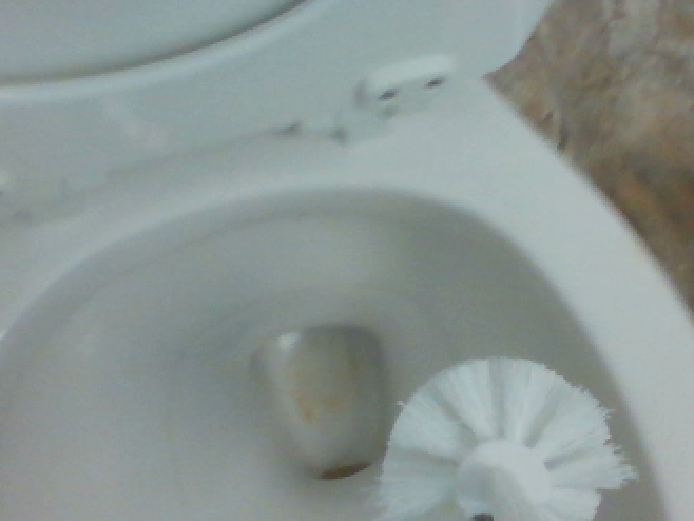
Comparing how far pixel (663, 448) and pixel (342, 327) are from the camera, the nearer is pixel (663, 448).
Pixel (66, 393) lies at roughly 61.4 cm from the camera.
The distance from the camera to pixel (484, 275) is 57.6 cm.
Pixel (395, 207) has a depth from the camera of 56.3 cm.
